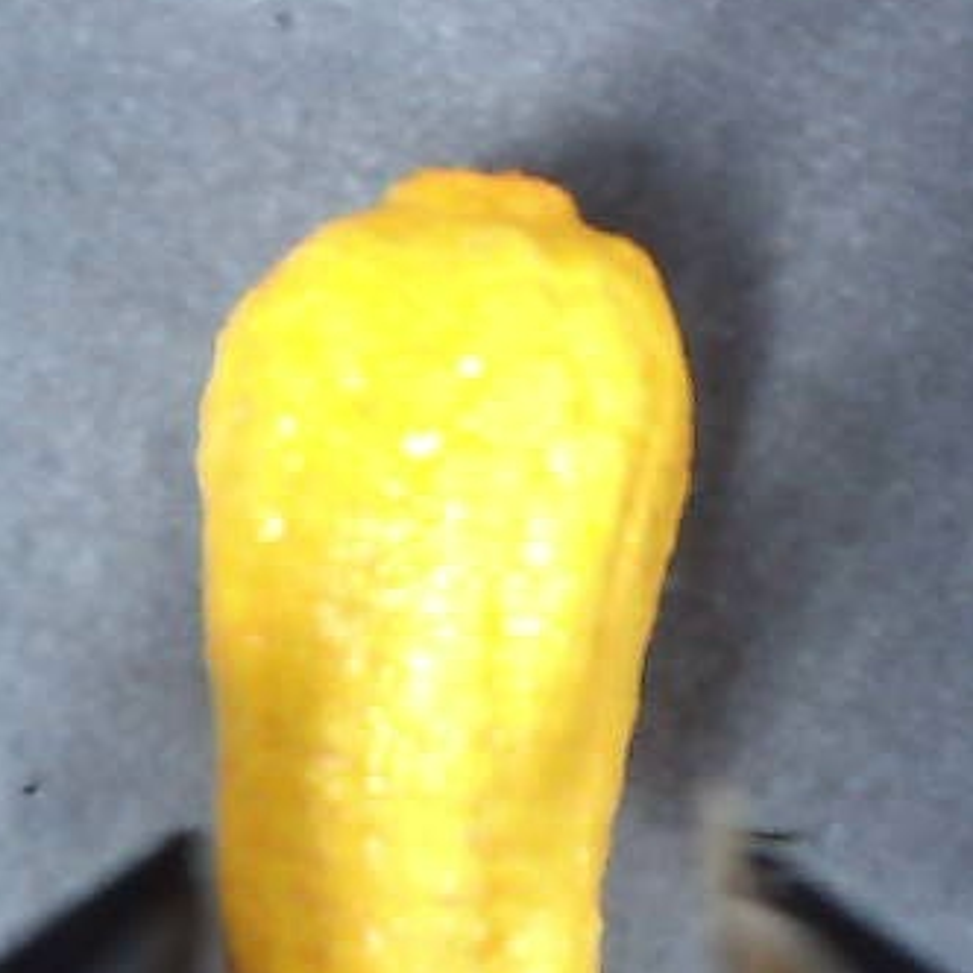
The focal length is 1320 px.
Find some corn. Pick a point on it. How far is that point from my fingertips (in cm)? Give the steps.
Where the fingertips would meet: pixel (467, 863), depth ≈ 13.4 cm
Corn: pixel (432, 701), depth ≈ 10.0 cm
Forward = object depth - fingertip depth = 10.0 - 13.4 = -3.4 cm
Right of the fingertips ≈ -0.3 cm
Down from the fingertips ≈ -1.9 cm
Distance = √(forward² + right² + down²) = √((-3.4)² + (-0.3)² + (-1.9)²) = 3.9 cm
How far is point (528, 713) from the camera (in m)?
0.101
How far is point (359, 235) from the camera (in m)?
0.102
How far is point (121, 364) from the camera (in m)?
0.132
